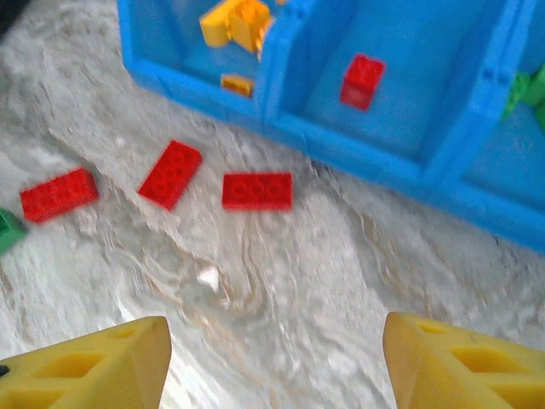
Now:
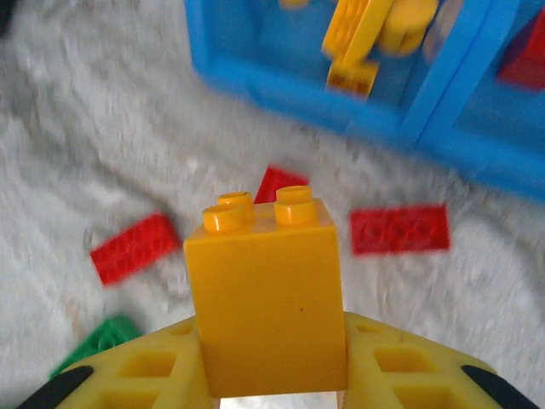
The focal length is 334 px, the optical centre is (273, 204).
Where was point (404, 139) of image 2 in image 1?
[258, 120]
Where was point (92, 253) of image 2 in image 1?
[22, 193]
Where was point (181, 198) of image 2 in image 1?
[106, 164]
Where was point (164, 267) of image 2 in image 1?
[80, 213]
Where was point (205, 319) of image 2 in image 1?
moved
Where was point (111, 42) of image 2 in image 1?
[79, 55]
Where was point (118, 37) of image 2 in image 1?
[85, 52]
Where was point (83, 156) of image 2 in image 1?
[36, 129]
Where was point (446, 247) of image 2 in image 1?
[289, 204]
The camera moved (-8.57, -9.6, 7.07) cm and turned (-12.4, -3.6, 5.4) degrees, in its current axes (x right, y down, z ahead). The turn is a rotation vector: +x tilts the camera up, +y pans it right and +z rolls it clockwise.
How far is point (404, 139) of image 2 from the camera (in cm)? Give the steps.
In image 1: (258, 120)
Lens distortion: small
Without the rotation = (258, 120) rotated by (12.4, 3.6, -5.4) degrees = (267, 39)
Parallax in x = 267 − 404 = -137 px
Pixels from centre = 267 − 273 = -6 px
Depth = (focal length × move right − pixels from centre × move ahead) ÷ parallax = (334 × (-8.57) − (-6) × 7.07) ÷ (-137) = (-2862.38 − (-42.42)) ÷ (-137) = -2819.96 ÷ (-137) = 20.6 cm
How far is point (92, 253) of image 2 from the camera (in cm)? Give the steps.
In image 1: (22, 193)
Lens distortion: small
Without the rotation = (22, 193) rotated by (12.4, 3.6, -5.4) degrees = (45, 144)
Parallax in y = 144 − 253 = -109 px
Pixels from centre = 144 − 204 = -60 px
Depth = (focal length × move down − pixels from centre × move ahead) ÷ parallax = (334 × (-9.6) − (-60) × 7.07) ÷ (-109) = (-3206.4 − (-424.2)) ÷ (-109) = -2782.2 ÷ (-109) = 25.5 cm
